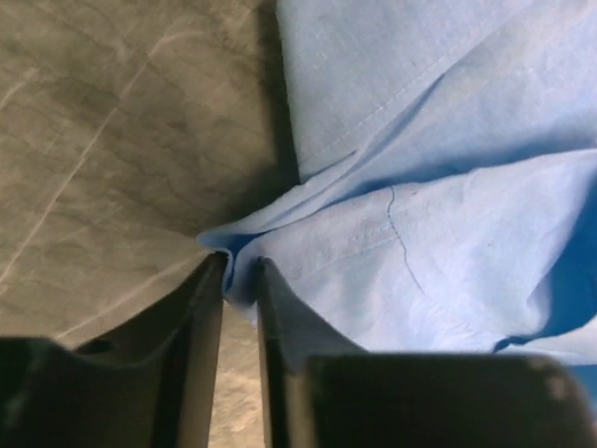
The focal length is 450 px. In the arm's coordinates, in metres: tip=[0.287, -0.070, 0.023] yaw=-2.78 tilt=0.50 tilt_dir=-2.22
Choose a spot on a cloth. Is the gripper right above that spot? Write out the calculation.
Cloth: pixel (453, 220)
Spot straight below the gripper: (230, 250)
Offset right in the image ≈ 0.093 m
Offset up in the image ≈ -0.008 m (measured in the arm's xy plane; from this camera angle, the point appears above the landing spot)
Image right, in the arm's axes = (cos(yaw), sin(yaw)) = (cos(-2.78), sin(-2.78)) = (-0.935, -0.354)
Image up, in the arm's axes = (-sin(yaw), cos(yaw)) = (0.354, -0.935)
Move = offset right × image right + offset up × image up = 0.093 × (-0.935, -0.354) + (-0.008) × (0.354, -0.935) = (-0.090, -0.025) m
Target = tip + move = (0.287, -0.070) + (-0.090, -0.025) = (0.197, -0.095) m
Distance to move = √((-0.090)² + (-0.025)²) = 0.093 m
Lined up (within 0.02 m)? 0.093 ≥ 0.02, so no
